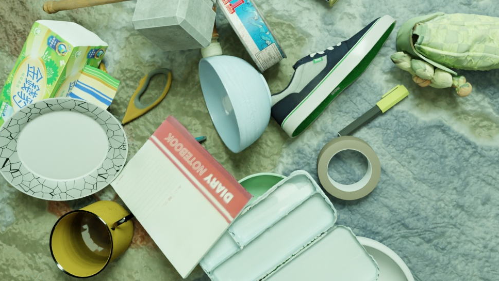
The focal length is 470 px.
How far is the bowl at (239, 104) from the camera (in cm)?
71.2
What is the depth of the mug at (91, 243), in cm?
74.6
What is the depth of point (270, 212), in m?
0.68
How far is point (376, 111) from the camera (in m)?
0.73
